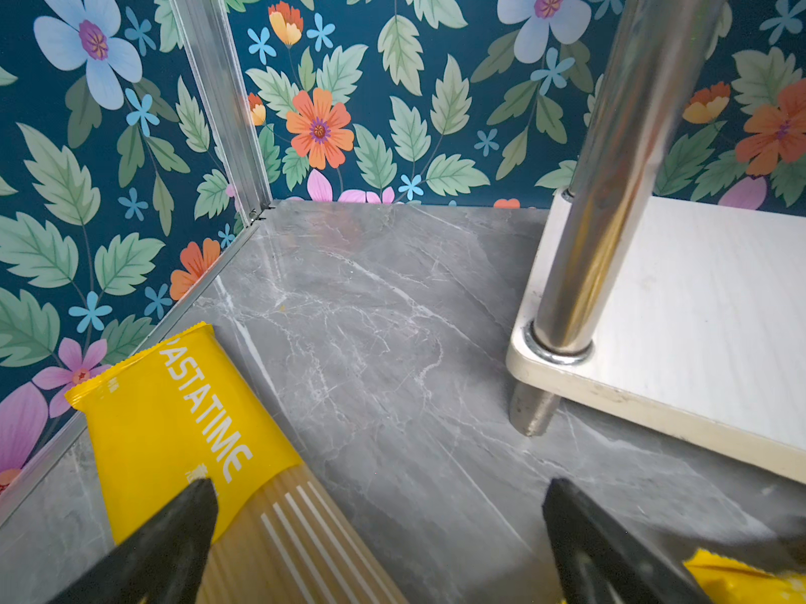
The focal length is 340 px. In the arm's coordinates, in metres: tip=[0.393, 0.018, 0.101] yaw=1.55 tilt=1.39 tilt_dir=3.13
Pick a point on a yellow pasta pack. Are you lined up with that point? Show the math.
Yellow pasta pack: at (179, 422)
Spot straight below the gripper: (387, 575)
Error right in the image ≈ -0.113 m
Error up in the image ≈ 0.070 m
Image right, in the arm's axes = (cos(yaw), sin(yaw)) = (cos(1.55), sin(1.55)) = (0.021, 1.000)
Image up, in the arm's axes = (-sin(yaw), cos(yaw)) = (-1.000, 0.021)
Move = error right × image right + error up × image up = -0.113 × (0.021, 1.000) + 0.070 × (-1.000, 0.021) = (-0.072, -0.112) m
Goal = tip + move = (0.393, 0.018) + (-0.072, -0.112) = (0.321, -0.094) m
Length of the move = √((-0.072)² + (-0.112)²) = 0.133 m
Lined up (within 0.02 m)? 0.133 ≥ 0.02, so no
